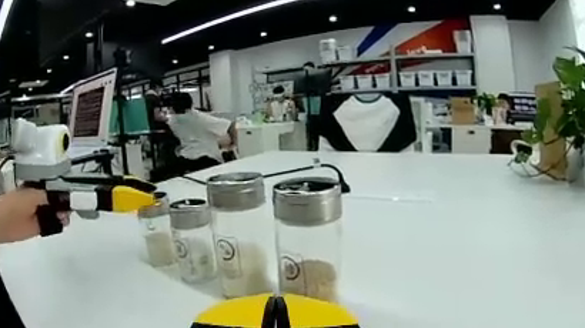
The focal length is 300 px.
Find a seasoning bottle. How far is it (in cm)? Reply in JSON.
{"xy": [308, 203], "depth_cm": 21.7}
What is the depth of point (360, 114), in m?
1.385
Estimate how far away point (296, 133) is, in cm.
419.3
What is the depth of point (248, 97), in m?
5.566
